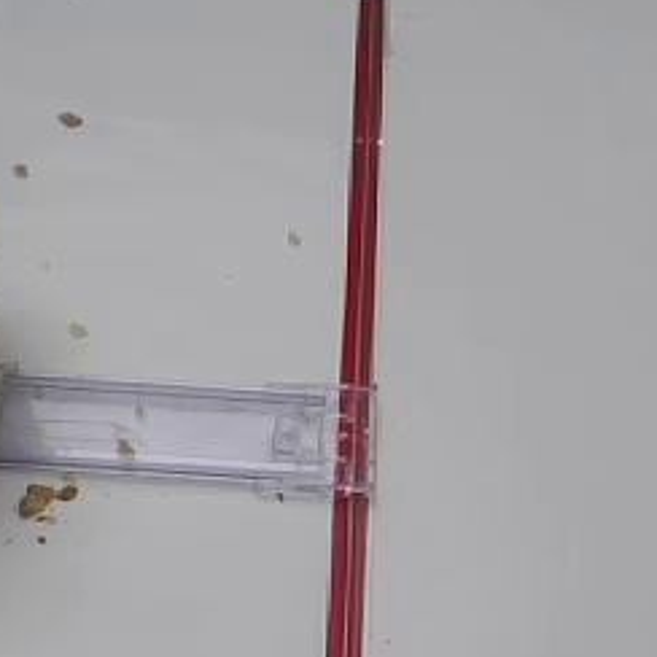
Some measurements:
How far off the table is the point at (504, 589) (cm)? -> Its height is 0.0 cm.
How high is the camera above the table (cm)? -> It's 34.3 cm up.
